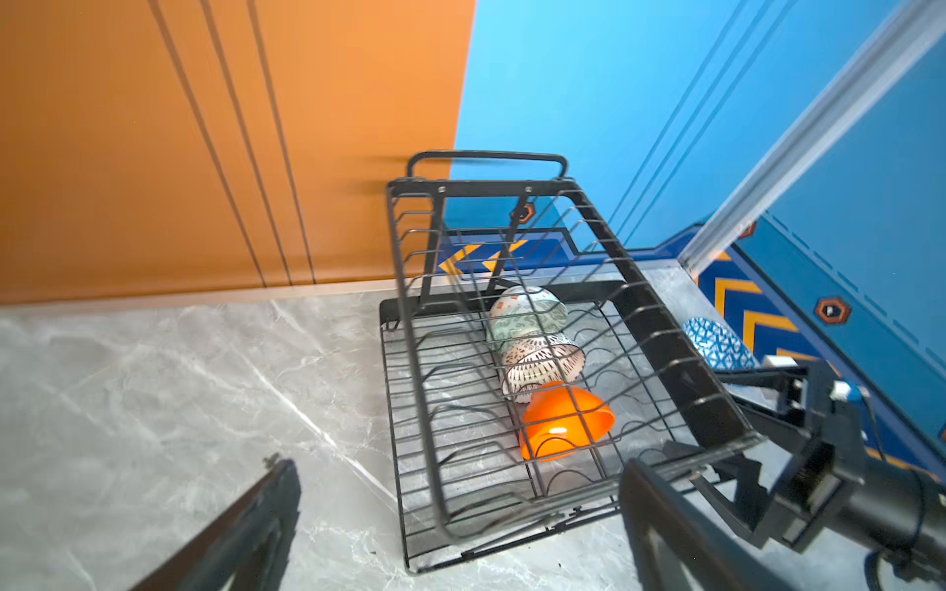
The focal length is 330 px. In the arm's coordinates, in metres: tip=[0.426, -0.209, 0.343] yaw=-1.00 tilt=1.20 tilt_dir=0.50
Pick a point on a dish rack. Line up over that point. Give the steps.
Dish rack: pixel (451, 417)
Spot straight below the gripper: (399, 572)
Error right in the image ≈ 0.049 m
Error up in the image ≈ 0.148 m
Image right, in the arm's axes = (cos(yaw), sin(yaw)) = (cos(-1.00), sin(-1.00)) = (0.540, -0.841)
Image up, in the arm's axes = (-sin(yaw), cos(yaw)) = (0.841, 0.540)
Move = error right × image right + error up × image up = 0.049 × (0.540, -0.841) + 0.148 × (0.841, 0.540) = (0.151, 0.039) m
Goal = tip + move = (0.426, -0.209) + (0.151, 0.039) = (0.577, -0.170) m
Length of the move = √(0.151² + 0.039²) = 0.156 m
Lined up to begin with (within 0.02 m)? 0.156 ≥ 0.02, so no
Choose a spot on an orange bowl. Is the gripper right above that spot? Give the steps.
Orange bowl: pixel (557, 434)
Spot straight below the gripper: (399, 572)
Error right in the image ≈ 0.161 m
Error up in the image ≈ 0.112 m
Image right, in the arm's axes = (cos(yaw), sin(yaw)) = (cos(-1.00), sin(-1.00)) = (0.540, -0.841)
Image up, in the arm's axes = (-sin(yaw), cos(yaw)) = (0.841, 0.540)
Move = error right × image right + error up × image up = 0.161 × (0.540, -0.841) + 0.112 × (0.841, 0.540) = (0.181, -0.075) m
Goal = tip + move = (0.426, -0.209) + (0.181, -0.075) = (0.607, -0.284) m
Length of the move = √(0.181² + (-0.075)²) = 0.196 m
Lined up (within 0.02 m)? 0.196 ≥ 0.02, so no
